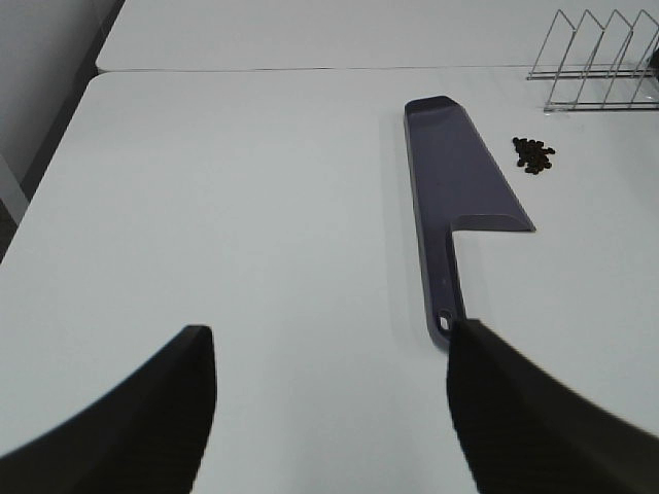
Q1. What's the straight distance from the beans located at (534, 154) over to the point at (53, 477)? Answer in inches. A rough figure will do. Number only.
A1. 21

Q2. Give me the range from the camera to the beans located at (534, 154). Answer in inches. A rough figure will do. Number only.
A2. 20

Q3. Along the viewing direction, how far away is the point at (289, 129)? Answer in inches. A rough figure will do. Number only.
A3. 22

